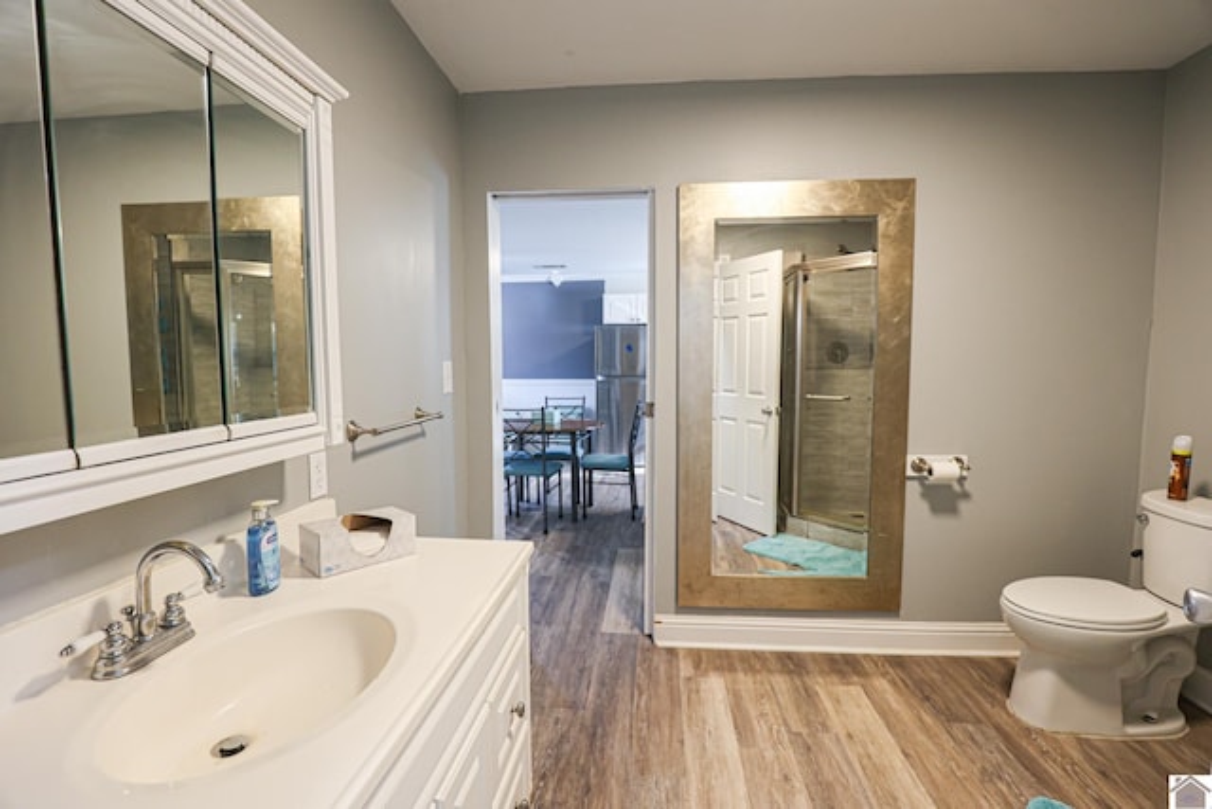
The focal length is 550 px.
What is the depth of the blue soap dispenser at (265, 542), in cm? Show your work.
Edge pixels: (261, 499), (264, 595)
True span: about 18.8 cm
Apparent span = sqrt((264 - 261)^2 + (595 - 499)^2) = 96 px
Distance = focal length * true span / apparent span = 550 * 18.8 / 96 = 107.7 cm
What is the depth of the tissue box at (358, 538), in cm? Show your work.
Edge pixels: (299, 553), (416, 528)
True span: about 27.4 cm
Apparent span = sqrt((416 - 299)^2 + (553 - 528)^2) = 120 px
Distance = focal length * true span / apparent span = 550 * 27.4 / 120 = 125.6 cm
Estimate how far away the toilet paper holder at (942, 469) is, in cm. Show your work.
Edge pixels: (905, 469), (971, 469)
True span: about 26.9 cm
Apparent span = 971 - 905 = 66 px
Distance = focal length * true span / apparent span = 550 * 26.9 / 66 = 224.2 cm
